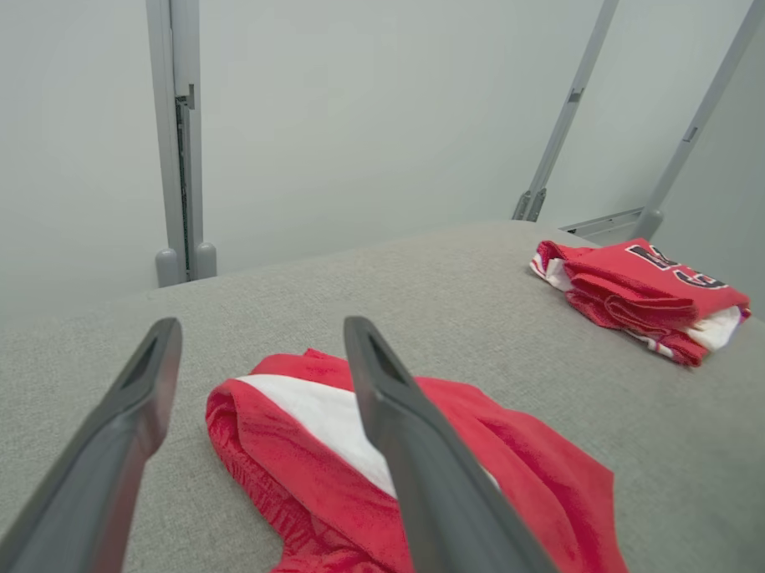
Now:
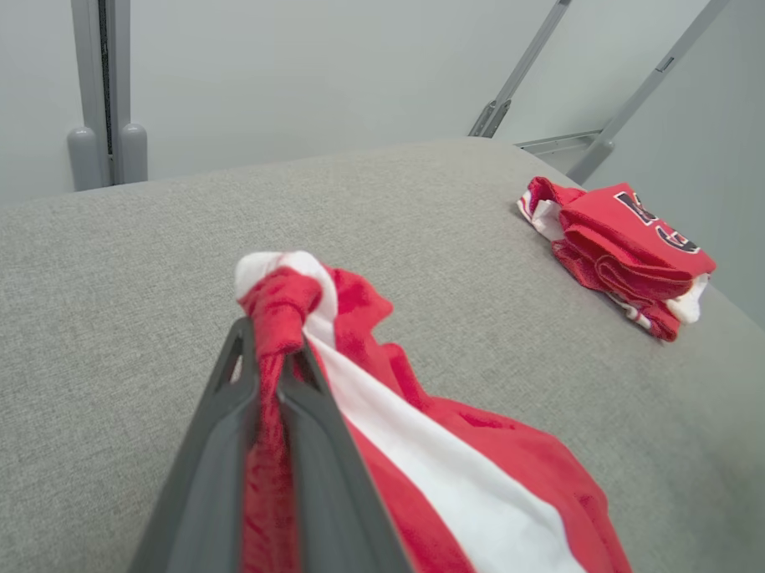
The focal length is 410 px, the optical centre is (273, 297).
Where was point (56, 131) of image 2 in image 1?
[145, 251]
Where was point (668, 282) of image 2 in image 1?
[674, 310]
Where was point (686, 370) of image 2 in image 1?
[720, 392]
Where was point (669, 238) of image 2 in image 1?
[690, 279]
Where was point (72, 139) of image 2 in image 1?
[158, 258]
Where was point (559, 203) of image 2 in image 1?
[564, 259]
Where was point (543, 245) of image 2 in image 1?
[559, 297]
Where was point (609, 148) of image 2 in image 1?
[658, 217]
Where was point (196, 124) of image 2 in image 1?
[256, 238]
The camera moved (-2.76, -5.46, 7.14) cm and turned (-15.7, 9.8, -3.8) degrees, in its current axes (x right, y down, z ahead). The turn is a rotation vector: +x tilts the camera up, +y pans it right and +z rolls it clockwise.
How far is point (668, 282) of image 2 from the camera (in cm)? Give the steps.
Same point in image 1: (674, 310)
Lens distortion: too large to triangulate
Depth by eye ~ 30.5 cm
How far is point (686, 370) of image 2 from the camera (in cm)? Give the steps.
Same point in image 1: (720, 392)
Lens distortion: too large to triangulate
Depth by eye ~ 30.9 cm
